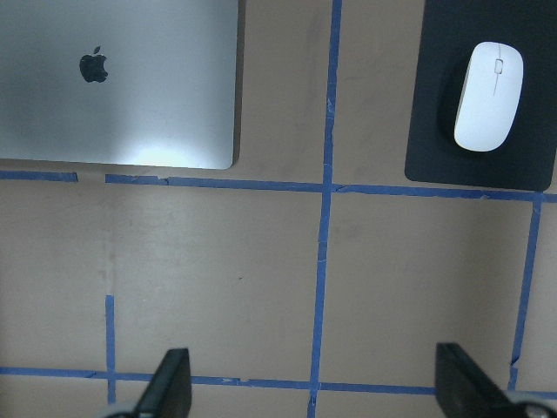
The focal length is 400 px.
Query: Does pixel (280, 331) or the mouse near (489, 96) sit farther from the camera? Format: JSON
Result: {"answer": "pixel (280, 331)"}
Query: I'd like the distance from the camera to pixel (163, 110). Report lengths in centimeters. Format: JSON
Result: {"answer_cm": 43.9}
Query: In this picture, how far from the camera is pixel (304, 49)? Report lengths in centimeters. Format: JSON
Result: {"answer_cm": 43.3}
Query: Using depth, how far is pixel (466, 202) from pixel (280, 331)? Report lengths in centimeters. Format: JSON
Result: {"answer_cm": 26.0}
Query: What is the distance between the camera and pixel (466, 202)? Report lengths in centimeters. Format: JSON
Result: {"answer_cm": 45.5}
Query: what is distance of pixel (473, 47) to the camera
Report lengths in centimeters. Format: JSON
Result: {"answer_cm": 43.0}
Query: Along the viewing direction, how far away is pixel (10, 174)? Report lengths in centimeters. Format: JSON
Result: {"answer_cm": 45.8}
